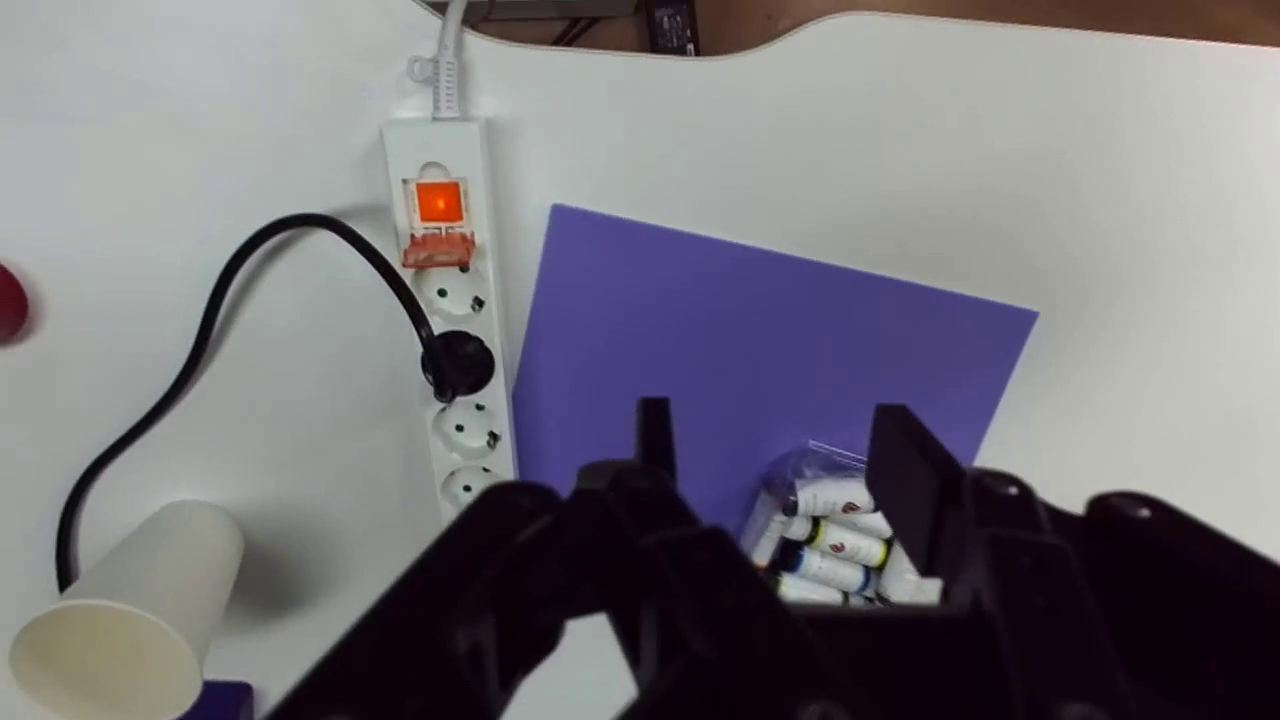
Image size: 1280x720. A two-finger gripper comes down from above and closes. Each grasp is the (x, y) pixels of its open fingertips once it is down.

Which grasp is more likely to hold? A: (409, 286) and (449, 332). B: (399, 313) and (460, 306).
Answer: B

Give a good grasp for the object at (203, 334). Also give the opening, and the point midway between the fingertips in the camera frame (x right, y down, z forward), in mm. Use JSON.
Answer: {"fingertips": [[375, 302], [457, 287]], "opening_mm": 40, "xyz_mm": [-109, -33, 352]}

